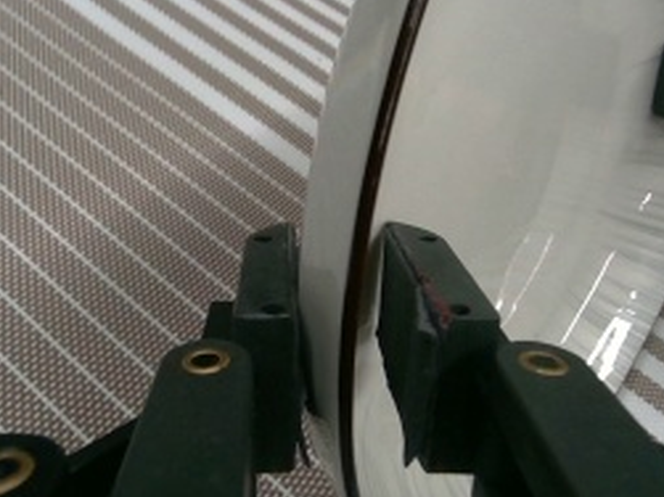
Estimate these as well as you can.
(1) Is the point at (x=578, y=276) less than 9.3 cm out from the lens? Answer yes or no.
Solution: no
(2) Measure how much further back the point at (x=649, y=347) is relative to the point at (x=461, y=463). Use a full sentence.
Solution: The depth of the point at (x=649, y=347) exceeds that of the point at (x=461, y=463) by 15.1 cm.
(3) Does the point at (x=181, y=70) lie farther from the camera than the point at (x=625, y=167)? Answer yes or no.
Solution: yes
(4) Do you think the point at (x=660, y=331) or the point at (x=345, y=109) is closer to the camera? Use a full sentence.
Solution: Comparing the point at (x=660, y=331) with the point at (x=345, y=109), the nearer to the camera is the point at (x=345, y=109).
(5) Give an estimate of the distance between the point at (x=649, y=347) and the point at (x=660, y=331). Use a full sentence.
Solution: Measured in 3D, the distance from the point at (x=649, y=347) to the point at (x=660, y=331) is 1.2 cm.
